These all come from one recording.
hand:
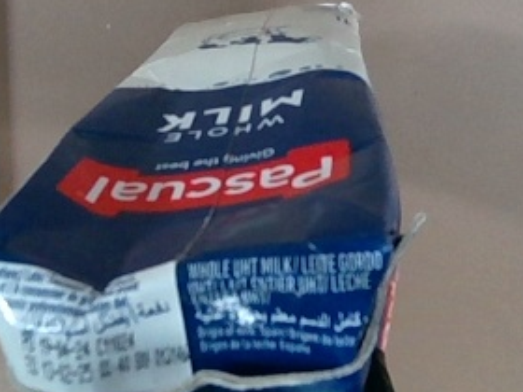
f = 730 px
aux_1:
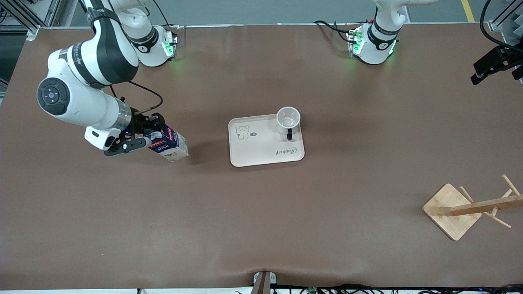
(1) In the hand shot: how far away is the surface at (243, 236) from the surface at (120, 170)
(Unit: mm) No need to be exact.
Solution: 43
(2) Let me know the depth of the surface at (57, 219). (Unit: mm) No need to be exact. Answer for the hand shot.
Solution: 127
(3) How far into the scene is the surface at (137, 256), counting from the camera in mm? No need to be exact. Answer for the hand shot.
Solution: 113
